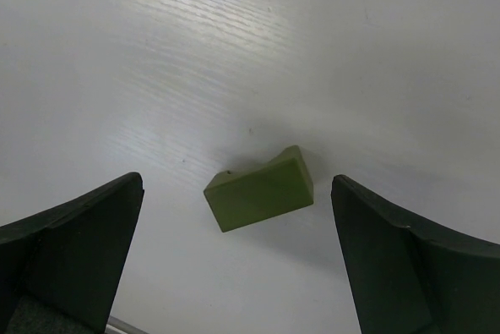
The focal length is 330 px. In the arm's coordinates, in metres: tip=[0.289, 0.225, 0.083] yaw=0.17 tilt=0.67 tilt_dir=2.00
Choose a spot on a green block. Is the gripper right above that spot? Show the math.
Green block: at (247, 198)
Where the gripper would land: (261, 145)
Gap right in the picture ≈ -0.002 m
Gap up in the picture ≈ -0.025 m
Picture right, in the arm's axes = (cos(yaw), sin(yaw)) = (cos(0.17), sin(0.17)) = (0.986, 0.169)
Picture up, in the arm's axes = (-sin(yaw), cos(yaw)) = (-0.169, 0.986)
Move = gap right * picture right + gap up * picture up = -0.002 * (0.986, 0.169) + (-0.025) * (-0.169, 0.986) = (0.002, -0.025) m
New position = tip + move = (0.289, 0.225) + (0.002, -0.025) = (0.291, 0.200) m
Length of the move = sqrt(0.002^2 + (-0.025)^2) = 0.025 m
Lined up (within 0.02 m)? 0.025 >= 0.02, so no
